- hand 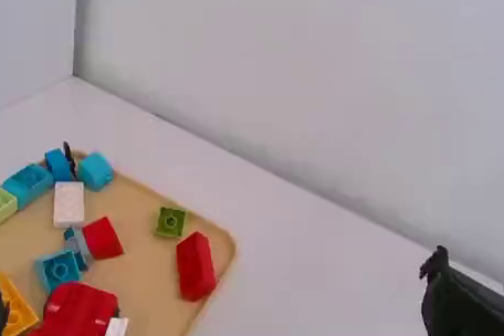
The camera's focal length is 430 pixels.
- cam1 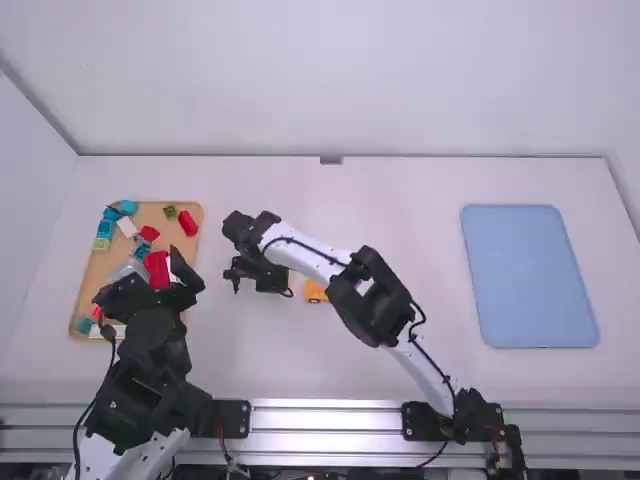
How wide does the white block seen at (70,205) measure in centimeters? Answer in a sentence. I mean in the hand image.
Measured across, the white block seen at (70,205) comes to 3.4 centimeters.
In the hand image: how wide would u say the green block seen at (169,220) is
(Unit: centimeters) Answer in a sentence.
The width across the green block seen at (169,220) works out to 3.2 centimeters.
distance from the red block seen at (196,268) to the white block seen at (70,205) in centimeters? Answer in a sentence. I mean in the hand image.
The distance from the red block seen at (196,268) to the white block seen at (70,205) is 16.3 centimeters.
